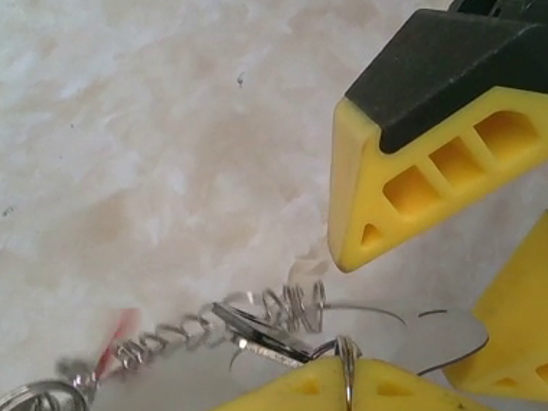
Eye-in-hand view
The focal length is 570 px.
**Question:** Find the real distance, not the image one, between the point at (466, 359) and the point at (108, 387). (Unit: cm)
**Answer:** 20.6 cm

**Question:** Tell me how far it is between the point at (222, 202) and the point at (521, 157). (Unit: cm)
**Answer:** 23.0 cm

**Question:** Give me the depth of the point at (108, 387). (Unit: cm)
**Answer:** 30.2 cm

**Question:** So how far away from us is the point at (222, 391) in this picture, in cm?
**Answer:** 31.9 cm

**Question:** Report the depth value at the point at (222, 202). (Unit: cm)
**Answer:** 32.3 cm

